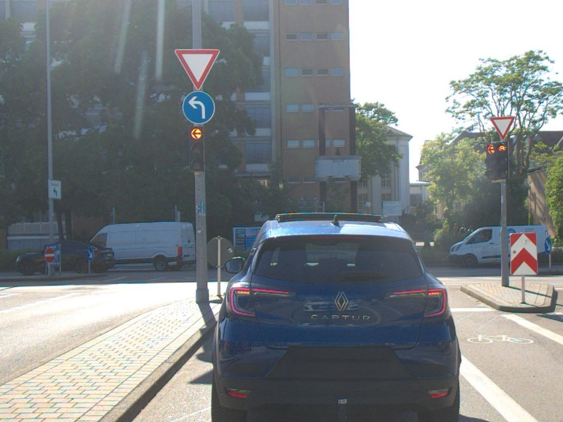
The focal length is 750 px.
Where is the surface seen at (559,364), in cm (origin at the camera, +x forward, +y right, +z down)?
(823, 312, 164)

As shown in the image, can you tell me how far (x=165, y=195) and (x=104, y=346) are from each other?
43679 millimetres

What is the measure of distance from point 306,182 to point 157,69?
2952 cm

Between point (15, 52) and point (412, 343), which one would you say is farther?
point (15, 52)

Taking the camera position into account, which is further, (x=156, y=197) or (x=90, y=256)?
(x=156, y=197)

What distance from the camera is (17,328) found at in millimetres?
12060

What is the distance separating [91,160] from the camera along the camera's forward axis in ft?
164

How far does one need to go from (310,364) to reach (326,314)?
37 centimetres

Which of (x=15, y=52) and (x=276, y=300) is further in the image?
(x=15, y=52)

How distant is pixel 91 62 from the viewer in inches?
2003

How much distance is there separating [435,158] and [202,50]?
2648 inches

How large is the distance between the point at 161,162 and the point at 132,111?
405 cm

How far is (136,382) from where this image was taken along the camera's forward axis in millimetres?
6923

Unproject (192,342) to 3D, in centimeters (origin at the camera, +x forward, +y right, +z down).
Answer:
(922, -107, 152)

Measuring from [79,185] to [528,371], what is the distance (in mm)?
44763

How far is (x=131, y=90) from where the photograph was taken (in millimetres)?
51918

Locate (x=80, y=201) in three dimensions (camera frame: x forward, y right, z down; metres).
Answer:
(51.91, -13.54, -0.62)

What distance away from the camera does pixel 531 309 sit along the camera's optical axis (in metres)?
13.4

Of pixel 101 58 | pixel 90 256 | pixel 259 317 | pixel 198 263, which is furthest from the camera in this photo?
pixel 101 58

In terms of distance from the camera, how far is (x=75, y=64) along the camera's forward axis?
53269mm

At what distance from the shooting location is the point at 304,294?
4966 millimetres

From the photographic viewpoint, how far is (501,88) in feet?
219

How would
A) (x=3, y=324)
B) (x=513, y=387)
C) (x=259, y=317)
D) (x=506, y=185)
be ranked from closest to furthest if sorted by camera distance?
(x=259, y=317), (x=513, y=387), (x=3, y=324), (x=506, y=185)
